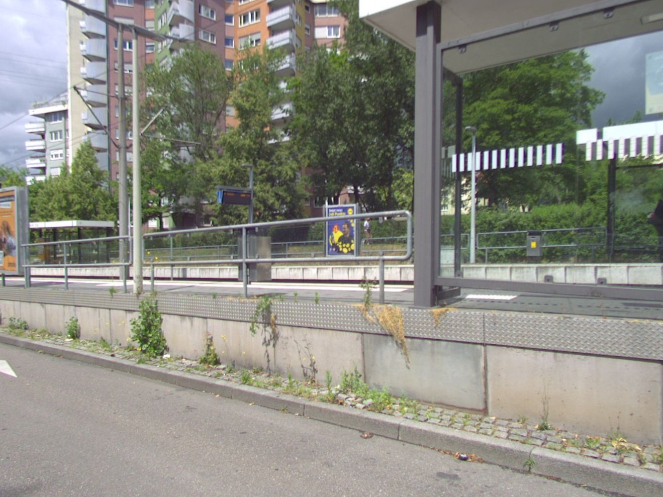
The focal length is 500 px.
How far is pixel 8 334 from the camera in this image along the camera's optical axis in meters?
9.25

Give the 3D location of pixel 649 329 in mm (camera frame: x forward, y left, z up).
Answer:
(3694, -2162, -539)

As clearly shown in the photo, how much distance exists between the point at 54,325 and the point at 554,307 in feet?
27.6

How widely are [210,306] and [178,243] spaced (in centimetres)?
4074

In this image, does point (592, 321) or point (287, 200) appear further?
point (287, 200)

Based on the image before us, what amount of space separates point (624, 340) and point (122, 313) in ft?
21.3

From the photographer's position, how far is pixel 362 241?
59.2 ft

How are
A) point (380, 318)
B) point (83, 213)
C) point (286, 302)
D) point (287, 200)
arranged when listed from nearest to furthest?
point (380, 318) < point (286, 302) < point (287, 200) < point (83, 213)

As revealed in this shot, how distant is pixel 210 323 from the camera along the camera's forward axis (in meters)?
6.33

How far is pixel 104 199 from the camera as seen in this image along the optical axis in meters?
44.3

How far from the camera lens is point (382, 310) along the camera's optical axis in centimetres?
487

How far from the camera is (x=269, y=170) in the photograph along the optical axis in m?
32.1

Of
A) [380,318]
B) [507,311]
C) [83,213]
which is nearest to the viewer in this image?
[507,311]

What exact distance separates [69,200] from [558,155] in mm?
45699

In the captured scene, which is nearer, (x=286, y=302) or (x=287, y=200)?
(x=286, y=302)

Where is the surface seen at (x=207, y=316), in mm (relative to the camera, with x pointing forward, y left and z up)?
(6331, 1599, -854)

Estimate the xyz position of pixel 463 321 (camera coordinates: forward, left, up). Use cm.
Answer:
(449, -113, -61)

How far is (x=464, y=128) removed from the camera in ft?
17.2

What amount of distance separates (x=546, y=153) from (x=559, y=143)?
14 centimetres

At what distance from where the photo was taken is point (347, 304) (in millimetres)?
5110

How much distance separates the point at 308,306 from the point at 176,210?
50.3 meters

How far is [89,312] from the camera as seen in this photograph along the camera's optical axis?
26.5 feet

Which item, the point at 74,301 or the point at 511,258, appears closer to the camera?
the point at 74,301
